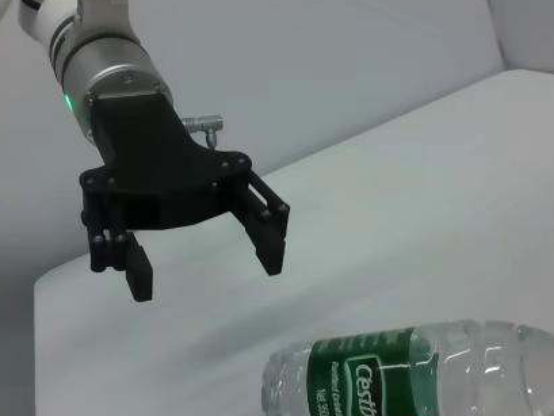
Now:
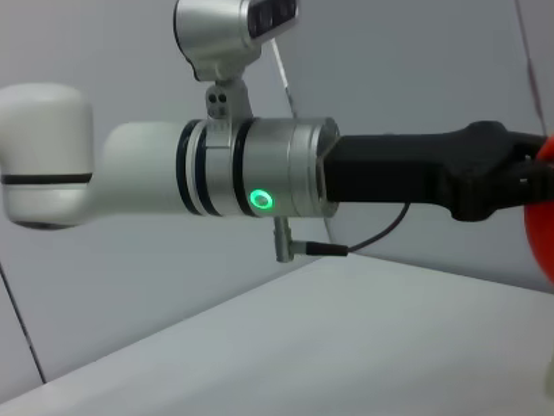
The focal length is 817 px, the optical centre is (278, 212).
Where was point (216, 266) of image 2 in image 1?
[369, 86]
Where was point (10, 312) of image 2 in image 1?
hidden
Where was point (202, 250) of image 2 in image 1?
[355, 68]
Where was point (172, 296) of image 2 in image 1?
[323, 118]
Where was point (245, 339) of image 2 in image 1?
[401, 164]
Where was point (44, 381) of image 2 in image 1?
hidden
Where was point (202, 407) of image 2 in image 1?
[353, 233]
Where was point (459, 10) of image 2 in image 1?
out of view
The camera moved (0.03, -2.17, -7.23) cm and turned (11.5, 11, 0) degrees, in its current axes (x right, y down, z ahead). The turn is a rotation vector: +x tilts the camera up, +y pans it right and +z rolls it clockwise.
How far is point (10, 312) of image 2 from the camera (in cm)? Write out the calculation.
Match in image 1: hidden, so can't triangulate
Depth by eye: about 91.7 cm
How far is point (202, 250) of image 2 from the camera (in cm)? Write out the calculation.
Match in image 1: (355, 68)
Lens distortion: small
Corrected for the turn = (355, 68) rotated by (-11.5, -11, 0) degrees = (197, 234)
Disparity in y = 234 - 250 = -16 px
Pixels from centre = 234 - 212 = 22 px
Depth = (focal length * move down - pixels from centre * move ahead) / disparity = (817 * (-2.17) - 22 * (-7.23)) / (-16) = (-1772.89 - (-159.06)) / (-16) = -1613.83 / (-16) = 100.9 cm
